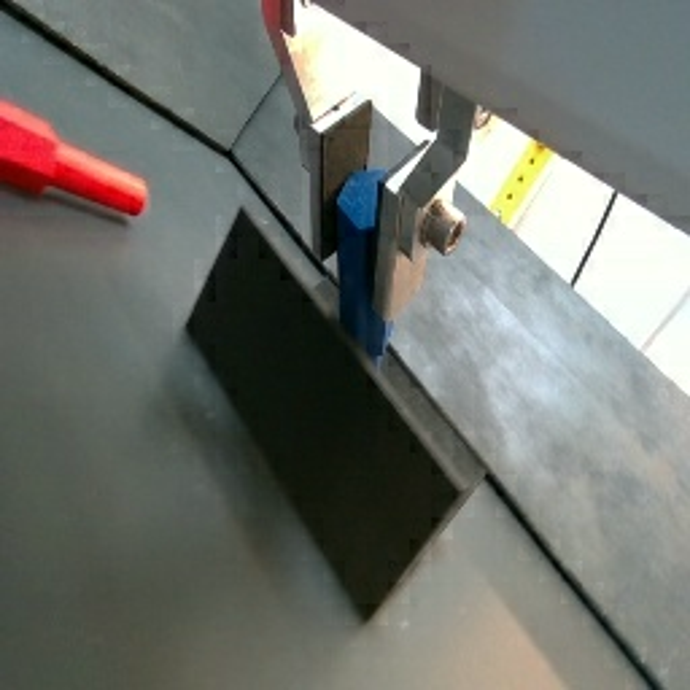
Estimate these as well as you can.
How distant is the spot at (x=664, y=613) from the spot at (x=421, y=165) (centimetres)? Number only. 33.7
how far away is the spot at (x=408, y=173) from the camera in this shot
Answer in centimetres. Number only. 11.1
So how far away from us is the spot at (x=392, y=548) in this picture (centimetres)? Number only. 13.7
the camera and the spot at (x=227, y=491) more than 30 centimetres apart? (yes/no) No
If you measured from the camera, how much farther would the spot at (x=413, y=543) be than the spot at (x=421, y=165) (centimetres)? Number only. 2.7
i need the depth for the spot at (x=101, y=243)
Answer in centimetres. Number only. 18.5
